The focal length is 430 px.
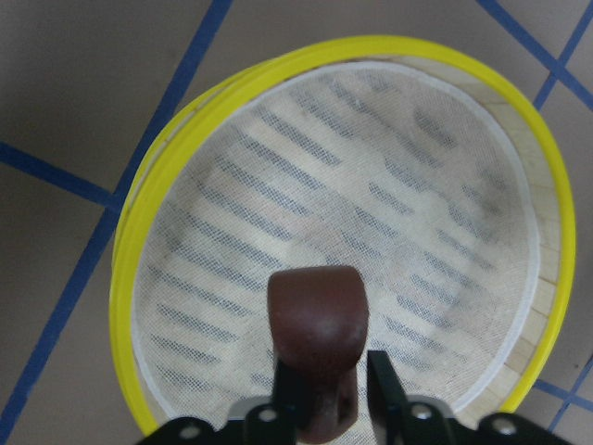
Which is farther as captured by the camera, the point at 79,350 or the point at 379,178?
the point at 79,350

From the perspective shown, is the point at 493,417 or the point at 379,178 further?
the point at 379,178

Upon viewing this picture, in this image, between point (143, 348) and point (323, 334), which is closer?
point (323, 334)

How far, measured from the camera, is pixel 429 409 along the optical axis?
0.114 m

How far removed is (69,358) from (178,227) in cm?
15.2

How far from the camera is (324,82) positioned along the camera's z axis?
0.184 meters

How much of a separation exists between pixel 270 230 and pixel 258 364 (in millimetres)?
69

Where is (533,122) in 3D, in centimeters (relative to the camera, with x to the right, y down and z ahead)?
(10.2, -4.4, 18.8)

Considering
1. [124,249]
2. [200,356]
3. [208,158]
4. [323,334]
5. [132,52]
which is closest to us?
[323,334]

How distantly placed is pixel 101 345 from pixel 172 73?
175 mm

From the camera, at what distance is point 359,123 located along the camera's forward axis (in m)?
0.199

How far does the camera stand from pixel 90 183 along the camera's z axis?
0.813ft

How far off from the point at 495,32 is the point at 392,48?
19.9 cm

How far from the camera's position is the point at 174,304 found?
190mm

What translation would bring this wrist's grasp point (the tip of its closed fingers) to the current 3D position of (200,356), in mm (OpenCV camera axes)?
(-59, 5, 41)

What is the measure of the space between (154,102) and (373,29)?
148 millimetres

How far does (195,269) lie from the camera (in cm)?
19.0

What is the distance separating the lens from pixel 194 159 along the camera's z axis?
0.175 m

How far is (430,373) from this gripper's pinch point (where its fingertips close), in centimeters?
11.4

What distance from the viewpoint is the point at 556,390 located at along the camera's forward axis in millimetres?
437

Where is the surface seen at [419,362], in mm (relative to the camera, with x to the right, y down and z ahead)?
(68, 81, 246)

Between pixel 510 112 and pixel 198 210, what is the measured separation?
0.473 ft

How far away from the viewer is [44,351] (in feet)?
0.860

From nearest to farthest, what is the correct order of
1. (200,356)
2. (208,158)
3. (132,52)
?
(208,158) < (200,356) < (132,52)

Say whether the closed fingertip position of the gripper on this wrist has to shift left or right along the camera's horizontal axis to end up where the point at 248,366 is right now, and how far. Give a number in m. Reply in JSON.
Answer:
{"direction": "left", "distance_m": 0.037}

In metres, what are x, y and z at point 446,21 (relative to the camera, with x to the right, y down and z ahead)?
(0.101, -0.138, 0.296)

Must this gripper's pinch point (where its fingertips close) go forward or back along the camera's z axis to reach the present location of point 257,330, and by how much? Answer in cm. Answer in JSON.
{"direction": "forward", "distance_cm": 4.8}
